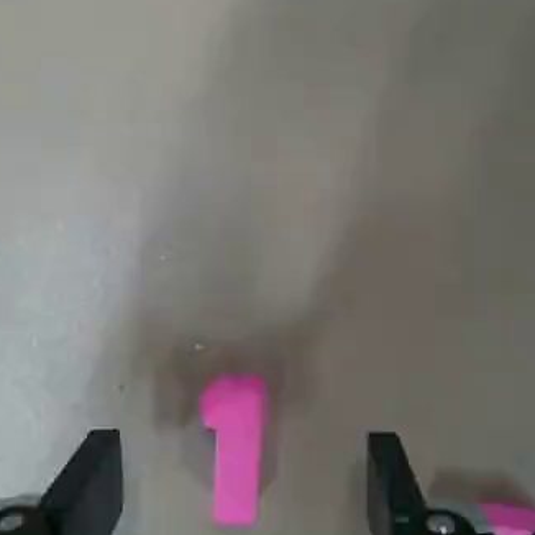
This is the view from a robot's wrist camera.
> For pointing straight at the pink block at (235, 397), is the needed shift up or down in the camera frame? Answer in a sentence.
Pointing the TCP at the pink block at (235, 397) means moving it in the image up.
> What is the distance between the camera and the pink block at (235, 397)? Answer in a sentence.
In camera coordinates, the pink block at (235, 397) has a depth of 163 millimeters.
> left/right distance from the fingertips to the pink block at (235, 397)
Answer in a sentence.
Seen from the wrist camera, the pink block at (235, 397) is offset from the fingertips by 3 millimeters to the left.
